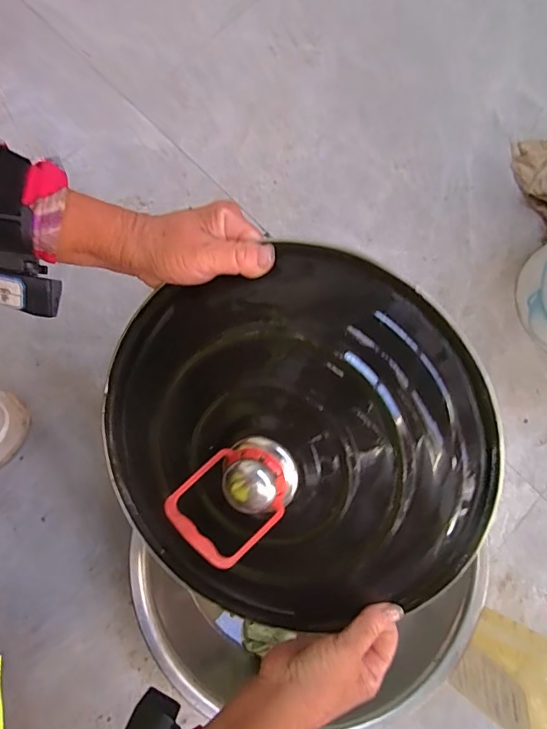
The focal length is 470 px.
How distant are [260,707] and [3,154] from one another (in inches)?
15.93

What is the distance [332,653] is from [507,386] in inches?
19.35

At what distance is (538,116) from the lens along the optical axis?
0.800 meters

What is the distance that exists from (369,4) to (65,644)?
97.7 centimetres

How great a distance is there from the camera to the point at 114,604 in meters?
0.540

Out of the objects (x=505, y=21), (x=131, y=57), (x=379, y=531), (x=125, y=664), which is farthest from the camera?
(x=505, y=21)

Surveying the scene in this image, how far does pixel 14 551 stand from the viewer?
539 millimetres

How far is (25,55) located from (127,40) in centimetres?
13.9

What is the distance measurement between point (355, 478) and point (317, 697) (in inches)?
5.98

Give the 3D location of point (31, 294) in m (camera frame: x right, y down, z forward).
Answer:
(-0.177, -0.046, 0.348)

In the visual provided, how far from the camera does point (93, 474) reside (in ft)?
1.879

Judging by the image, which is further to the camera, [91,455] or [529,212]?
[529,212]

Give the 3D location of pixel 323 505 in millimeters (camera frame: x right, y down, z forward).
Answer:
(35, 105, 325)

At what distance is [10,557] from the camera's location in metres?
0.536

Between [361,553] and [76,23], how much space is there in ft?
2.572

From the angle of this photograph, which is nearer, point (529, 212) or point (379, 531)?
point (379, 531)

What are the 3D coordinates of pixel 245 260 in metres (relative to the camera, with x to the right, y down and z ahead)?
(-0.020, -0.066, 0.332)

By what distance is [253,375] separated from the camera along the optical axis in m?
0.333

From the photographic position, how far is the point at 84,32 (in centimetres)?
70.5

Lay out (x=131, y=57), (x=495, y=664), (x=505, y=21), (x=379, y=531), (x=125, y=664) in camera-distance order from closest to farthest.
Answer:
1. (x=379, y=531)
2. (x=495, y=664)
3. (x=125, y=664)
4. (x=131, y=57)
5. (x=505, y=21)

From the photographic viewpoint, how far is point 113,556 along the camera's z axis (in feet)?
1.808

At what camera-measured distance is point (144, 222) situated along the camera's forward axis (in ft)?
1.135

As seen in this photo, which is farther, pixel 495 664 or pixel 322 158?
pixel 322 158
